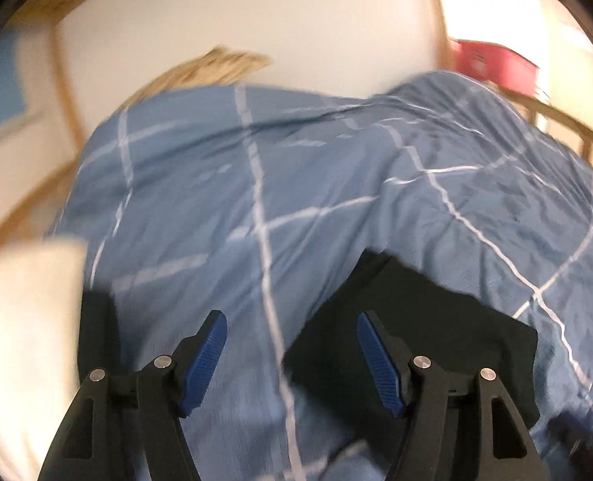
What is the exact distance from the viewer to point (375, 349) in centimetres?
8.5

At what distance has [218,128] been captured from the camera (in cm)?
55.8

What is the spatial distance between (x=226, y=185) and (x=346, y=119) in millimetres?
491

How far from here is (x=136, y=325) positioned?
22.7 cm

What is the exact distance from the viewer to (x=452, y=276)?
9.33 inches

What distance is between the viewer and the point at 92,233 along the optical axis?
0.389 meters

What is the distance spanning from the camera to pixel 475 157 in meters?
0.425

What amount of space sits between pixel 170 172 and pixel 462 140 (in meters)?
0.738

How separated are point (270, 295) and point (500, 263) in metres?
0.295

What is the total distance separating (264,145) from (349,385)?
534mm

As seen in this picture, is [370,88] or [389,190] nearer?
[389,190]

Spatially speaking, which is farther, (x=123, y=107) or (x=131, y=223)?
(x=123, y=107)

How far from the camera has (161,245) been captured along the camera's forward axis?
1.048ft

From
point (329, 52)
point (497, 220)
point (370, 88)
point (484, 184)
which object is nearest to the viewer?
point (497, 220)

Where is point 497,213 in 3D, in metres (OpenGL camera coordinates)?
(0.329, 0.049, -0.296)

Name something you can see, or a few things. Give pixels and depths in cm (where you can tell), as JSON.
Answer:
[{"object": "red box", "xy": [493, 66]}, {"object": "white wall", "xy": [255, 26]}, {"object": "pants", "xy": [434, 331], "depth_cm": 17.4}, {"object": "pale cushion", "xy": [25, 311]}, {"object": "duvet", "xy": [295, 181], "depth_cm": 37.5}]

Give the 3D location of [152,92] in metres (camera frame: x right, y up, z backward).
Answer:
(-0.401, 0.426, -0.506)

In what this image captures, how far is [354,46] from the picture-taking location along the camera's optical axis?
78.6cm
